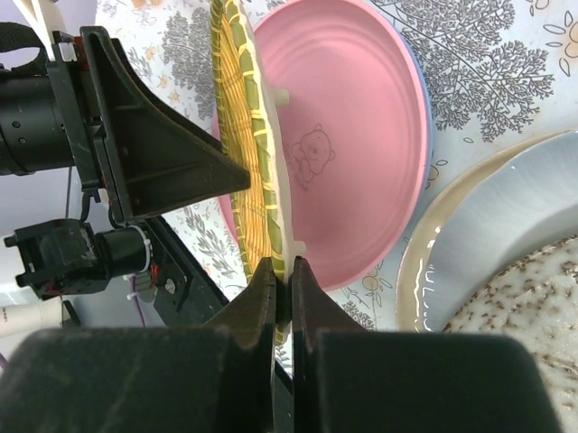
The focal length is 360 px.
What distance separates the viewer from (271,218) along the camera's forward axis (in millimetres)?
113

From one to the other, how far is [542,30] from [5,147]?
0.293m

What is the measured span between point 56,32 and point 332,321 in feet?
0.678

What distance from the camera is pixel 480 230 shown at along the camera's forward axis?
0.557 ft

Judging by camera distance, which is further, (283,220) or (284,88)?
(284,88)

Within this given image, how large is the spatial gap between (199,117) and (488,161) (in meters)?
0.286

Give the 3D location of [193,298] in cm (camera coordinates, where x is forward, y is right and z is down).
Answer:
(43.7, -11.8, 9.6)

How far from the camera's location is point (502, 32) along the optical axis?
18.6 cm

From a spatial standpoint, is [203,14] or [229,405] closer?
[229,405]

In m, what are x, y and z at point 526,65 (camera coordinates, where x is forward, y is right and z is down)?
(0.181, 0.123, -0.080)

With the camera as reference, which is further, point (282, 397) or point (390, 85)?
point (282, 397)

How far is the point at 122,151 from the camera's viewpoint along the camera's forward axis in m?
0.197

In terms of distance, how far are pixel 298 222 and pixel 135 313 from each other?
40.6cm

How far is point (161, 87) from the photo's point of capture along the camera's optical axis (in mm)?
417

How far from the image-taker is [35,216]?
68.8 cm

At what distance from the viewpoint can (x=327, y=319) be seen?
8.3 centimetres

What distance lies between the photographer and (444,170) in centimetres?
21.6
